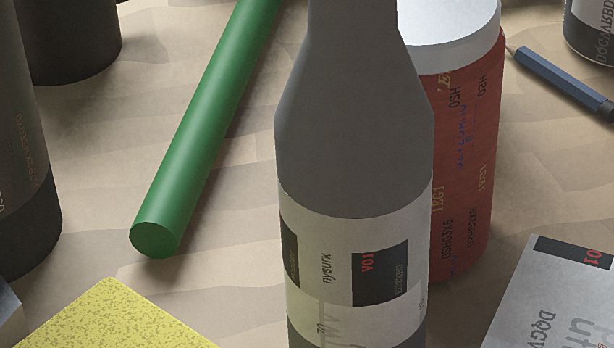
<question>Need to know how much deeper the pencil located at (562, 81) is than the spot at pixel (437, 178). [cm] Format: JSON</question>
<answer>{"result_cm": 15.4}</answer>
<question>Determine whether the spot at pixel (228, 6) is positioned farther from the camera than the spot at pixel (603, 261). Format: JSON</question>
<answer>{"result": true}</answer>
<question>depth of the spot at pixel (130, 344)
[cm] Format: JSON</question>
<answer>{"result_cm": 49.4}</answer>
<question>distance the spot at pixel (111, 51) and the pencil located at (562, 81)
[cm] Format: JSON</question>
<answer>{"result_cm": 26.6}</answer>
